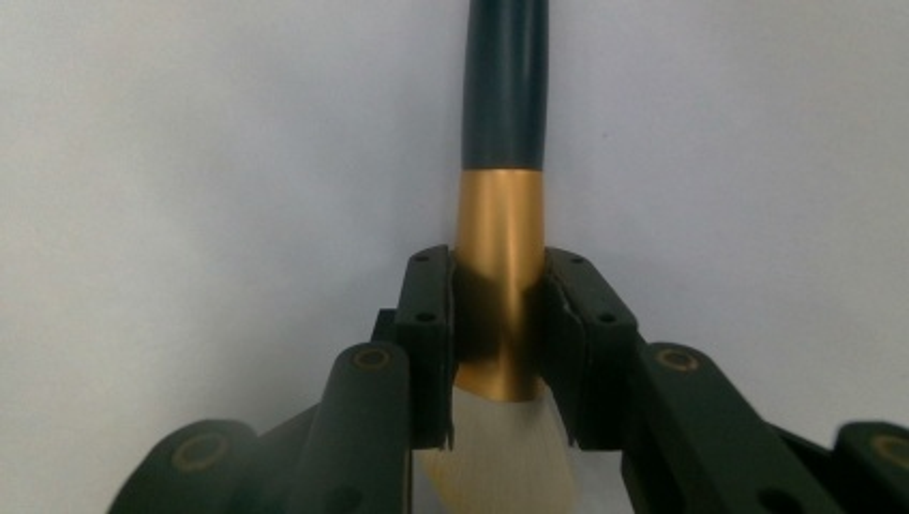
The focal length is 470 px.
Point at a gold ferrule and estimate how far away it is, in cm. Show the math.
Location: (500, 255)
Edge pixels: (499, 170), (499, 399)
Apparent size = 399 − 170 = 229 px
True size ≈ 4.1 cm
Distance from the camera = focal length × true size ÷ apparent size = 470 × 4.1 ÷ 229 = 8.4 cm
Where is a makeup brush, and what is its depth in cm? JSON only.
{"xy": [502, 472], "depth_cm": 8.1}
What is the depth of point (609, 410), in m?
0.071
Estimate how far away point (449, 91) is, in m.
0.103
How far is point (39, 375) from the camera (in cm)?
11.9
